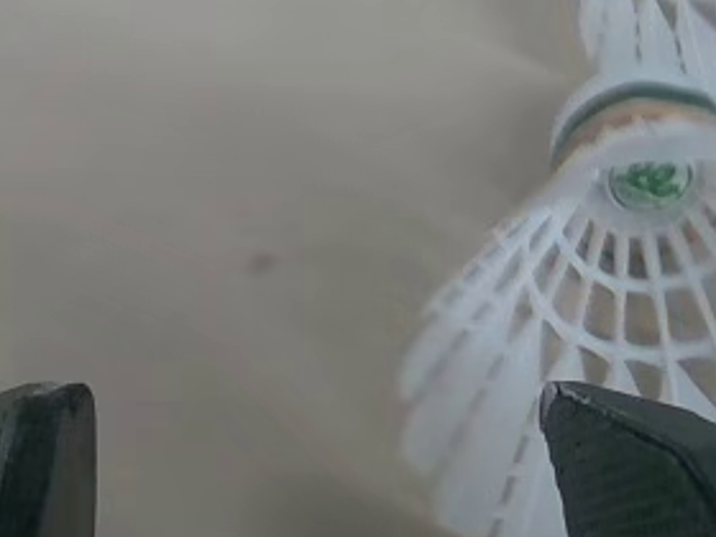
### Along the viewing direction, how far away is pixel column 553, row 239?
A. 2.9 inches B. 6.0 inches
B

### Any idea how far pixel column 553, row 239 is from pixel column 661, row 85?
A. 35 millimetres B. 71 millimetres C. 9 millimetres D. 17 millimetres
A

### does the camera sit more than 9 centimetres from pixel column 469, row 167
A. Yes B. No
A

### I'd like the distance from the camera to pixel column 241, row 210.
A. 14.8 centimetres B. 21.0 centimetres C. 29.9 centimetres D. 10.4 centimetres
A

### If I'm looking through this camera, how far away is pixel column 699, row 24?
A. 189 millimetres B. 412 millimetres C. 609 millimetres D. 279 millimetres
A

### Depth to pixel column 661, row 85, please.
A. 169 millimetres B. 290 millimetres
A

